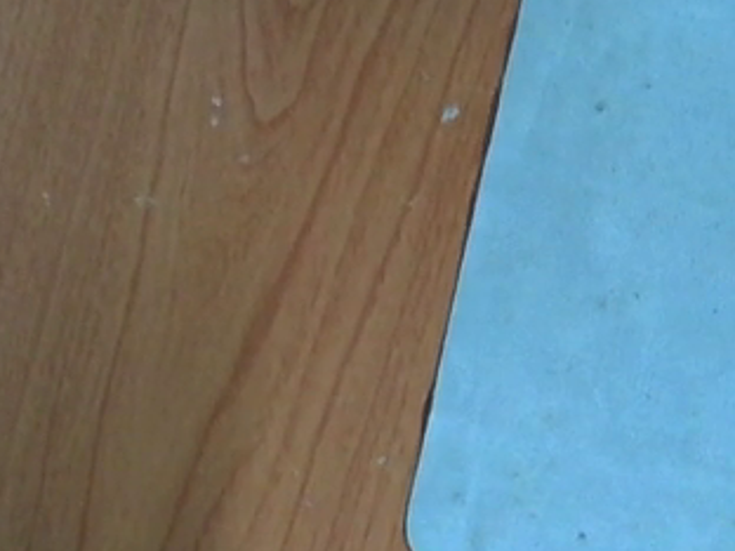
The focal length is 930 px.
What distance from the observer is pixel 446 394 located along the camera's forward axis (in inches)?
7.21

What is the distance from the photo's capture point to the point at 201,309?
18.8cm

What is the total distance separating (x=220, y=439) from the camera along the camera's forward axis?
0.182 m

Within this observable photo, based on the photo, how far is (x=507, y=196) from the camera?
19.2 cm

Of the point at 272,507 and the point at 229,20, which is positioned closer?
the point at 272,507

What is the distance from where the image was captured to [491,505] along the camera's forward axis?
0.178 m

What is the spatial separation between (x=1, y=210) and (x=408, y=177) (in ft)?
0.266

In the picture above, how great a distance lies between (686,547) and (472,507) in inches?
1.74

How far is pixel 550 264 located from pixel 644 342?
2.5 centimetres

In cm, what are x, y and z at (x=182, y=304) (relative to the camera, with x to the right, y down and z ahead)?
(-3.6, 0.6, 18.8)

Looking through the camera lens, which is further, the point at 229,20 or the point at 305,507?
the point at 229,20

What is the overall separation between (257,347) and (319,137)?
0.045 m

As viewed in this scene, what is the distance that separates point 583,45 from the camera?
0.200 metres

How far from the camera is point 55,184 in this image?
194mm

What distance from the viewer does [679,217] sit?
0.191m

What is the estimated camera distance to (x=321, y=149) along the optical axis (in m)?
0.195

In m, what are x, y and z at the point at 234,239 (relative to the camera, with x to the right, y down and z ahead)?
(-0.026, -0.007, 0.191)

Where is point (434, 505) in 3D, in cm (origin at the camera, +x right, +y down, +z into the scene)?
(1.3, 4.5, 17.8)

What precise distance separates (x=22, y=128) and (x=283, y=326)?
0.217 feet
